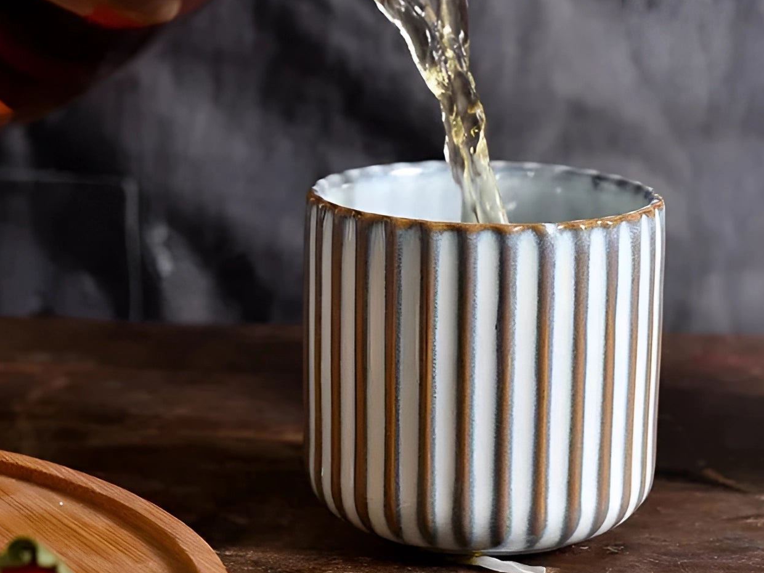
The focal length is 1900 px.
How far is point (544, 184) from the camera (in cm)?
47.2
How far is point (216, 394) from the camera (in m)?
0.536
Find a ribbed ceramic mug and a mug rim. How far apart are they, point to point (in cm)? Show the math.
Ribbed ceramic mug: at (482, 355), depth: about 41.4 cm
Mug rim: at (472, 227), depth: about 41.1 cm
Offset across the image: about 2.8 cm
Depth offset = 41.4 - 41.1 = 0.3 cm
Total distance = sqrt(offset across the image^2 + depth offset^2) = sqrt(2.8^2 + 0.3^2) = 2.8 cm
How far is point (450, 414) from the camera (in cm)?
41.7
